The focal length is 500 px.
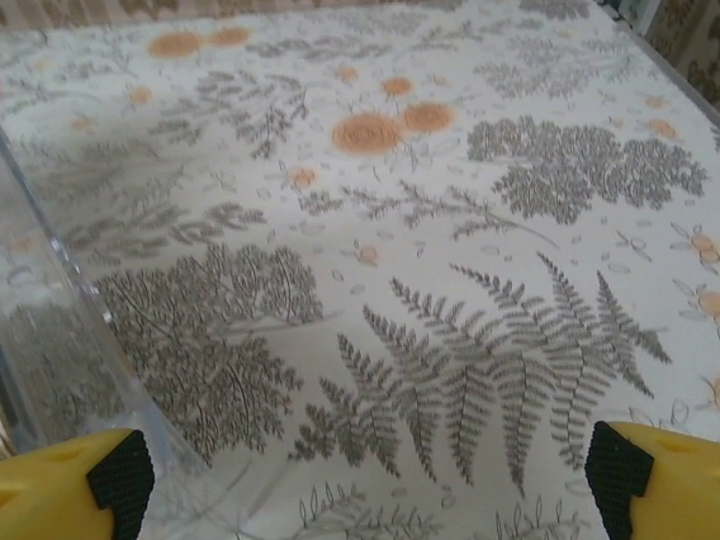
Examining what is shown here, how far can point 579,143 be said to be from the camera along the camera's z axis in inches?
11.34

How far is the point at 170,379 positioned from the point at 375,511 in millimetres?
96

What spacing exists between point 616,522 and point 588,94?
0.302m

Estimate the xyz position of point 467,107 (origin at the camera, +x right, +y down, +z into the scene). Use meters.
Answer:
(0.068, -0.104, 0.312)

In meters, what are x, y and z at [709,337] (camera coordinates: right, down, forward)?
(0.148, 0.029, 0.207)

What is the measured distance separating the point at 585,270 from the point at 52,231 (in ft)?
0.862

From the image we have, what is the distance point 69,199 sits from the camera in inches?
10.45

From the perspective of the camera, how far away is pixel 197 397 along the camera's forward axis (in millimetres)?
196

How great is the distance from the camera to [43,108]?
0.318 m

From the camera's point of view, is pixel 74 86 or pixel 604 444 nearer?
pixel 604 444

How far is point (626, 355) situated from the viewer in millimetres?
203

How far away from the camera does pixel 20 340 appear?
0.212 meters

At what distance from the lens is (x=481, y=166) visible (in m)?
0.276

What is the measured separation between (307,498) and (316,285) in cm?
9.1

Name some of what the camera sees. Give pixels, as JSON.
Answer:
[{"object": "clear rack", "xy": [45, 325]}]

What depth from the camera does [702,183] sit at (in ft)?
0.874

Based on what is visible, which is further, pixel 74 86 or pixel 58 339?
pixel 74 86

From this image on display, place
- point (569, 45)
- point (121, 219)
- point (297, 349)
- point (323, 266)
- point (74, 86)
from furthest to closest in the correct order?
point (569, 45) > point (74, 86) > point (121, 219) > point (323, 266) > point (297, 349)
